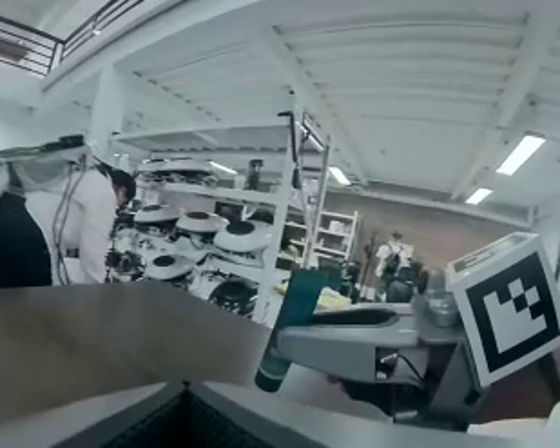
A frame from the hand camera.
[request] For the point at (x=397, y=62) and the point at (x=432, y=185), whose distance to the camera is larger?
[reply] point at (x=432, y=185)
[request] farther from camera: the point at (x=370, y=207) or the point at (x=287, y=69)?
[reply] point at (x=370, y=207)
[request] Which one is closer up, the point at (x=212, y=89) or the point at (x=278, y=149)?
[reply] point at (x=278, y=149)
